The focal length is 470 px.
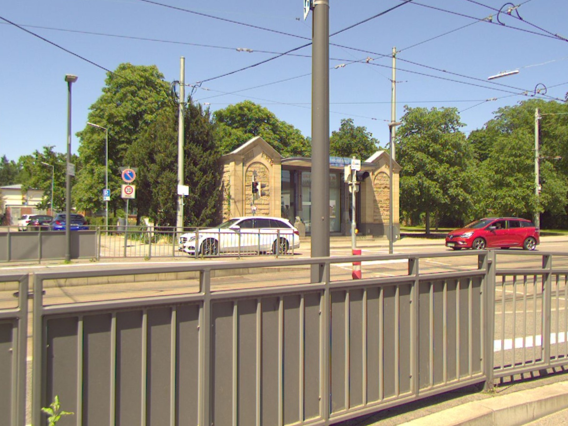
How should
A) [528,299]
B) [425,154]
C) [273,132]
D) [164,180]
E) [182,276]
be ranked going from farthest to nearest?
[273,132] → [425,154] → [164,180] → [182,276] → [528,299]

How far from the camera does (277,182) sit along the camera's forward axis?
2531cm

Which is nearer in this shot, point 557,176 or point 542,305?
point 542,305

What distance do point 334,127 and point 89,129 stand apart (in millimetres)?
21228

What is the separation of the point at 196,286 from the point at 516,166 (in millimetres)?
39917

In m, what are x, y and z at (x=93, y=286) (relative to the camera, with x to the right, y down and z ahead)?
(-3.82, 1.42, 9.23)

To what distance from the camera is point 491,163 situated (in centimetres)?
4197

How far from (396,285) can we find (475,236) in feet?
41.9

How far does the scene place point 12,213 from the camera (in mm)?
63548

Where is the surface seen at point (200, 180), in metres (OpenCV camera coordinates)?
(-4.29, -1.59, 23.59)

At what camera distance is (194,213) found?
25.1 metres

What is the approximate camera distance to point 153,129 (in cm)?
2513

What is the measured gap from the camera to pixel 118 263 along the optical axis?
10.3 meters

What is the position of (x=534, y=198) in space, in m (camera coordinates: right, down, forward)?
(20.91, -1.17, 40.19)

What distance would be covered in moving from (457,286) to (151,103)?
32.2 metres

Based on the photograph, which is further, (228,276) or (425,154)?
(425,154)

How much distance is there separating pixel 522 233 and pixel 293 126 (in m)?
30.9

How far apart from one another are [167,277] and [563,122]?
45.8 m

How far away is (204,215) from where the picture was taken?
2426 centimetres

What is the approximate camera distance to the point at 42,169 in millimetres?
60129

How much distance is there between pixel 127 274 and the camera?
33.8 ft

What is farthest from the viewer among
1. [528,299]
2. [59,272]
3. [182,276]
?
[182,276]

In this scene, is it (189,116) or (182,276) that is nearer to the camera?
(182,276)
